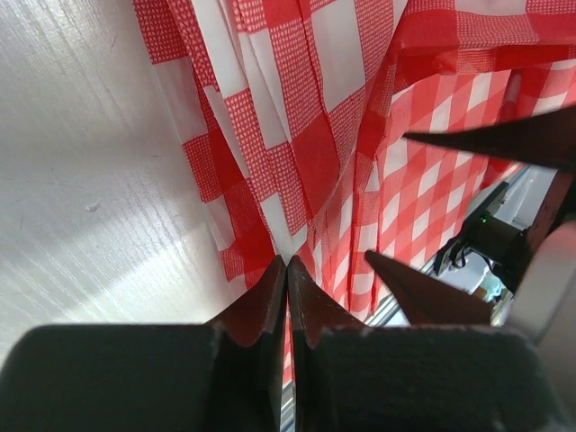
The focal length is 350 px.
**How far is the surface at (302, 311) from where the picture was taken, in centimetres?**
about 8.5 centimetres

**Is the separation between the surface at (83, 88) and the camera under 20 centimetres? True or false?**
true

**How far is the surface at (265, 156) from where the picture was taken, in centimetres?**
about 14.1 centimetres

**Roughly how far is the surface at (265, 156) from the surface at (302, 311) in the actual scene, in centimetres?**
about 7.5 centimetres

